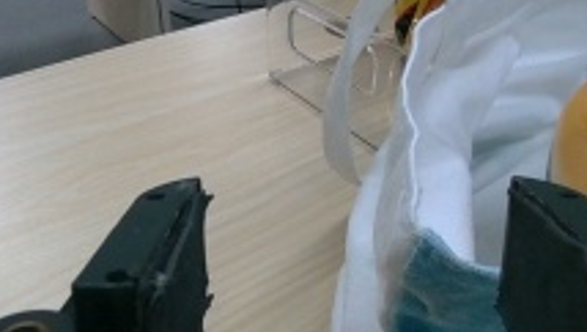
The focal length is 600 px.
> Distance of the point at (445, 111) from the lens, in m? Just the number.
0.256
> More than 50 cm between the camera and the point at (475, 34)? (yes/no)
No
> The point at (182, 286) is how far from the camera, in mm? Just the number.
84
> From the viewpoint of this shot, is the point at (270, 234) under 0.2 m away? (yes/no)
No
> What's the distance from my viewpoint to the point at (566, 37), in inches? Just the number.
12.7
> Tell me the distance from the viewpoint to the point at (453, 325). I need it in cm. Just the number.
14.8
